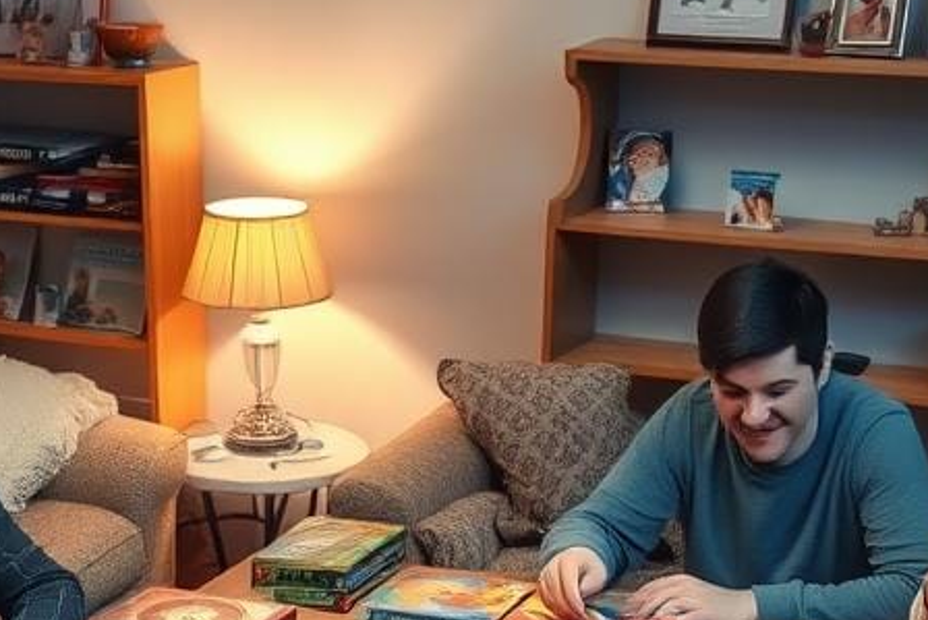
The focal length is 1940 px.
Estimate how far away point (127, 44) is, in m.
4.672
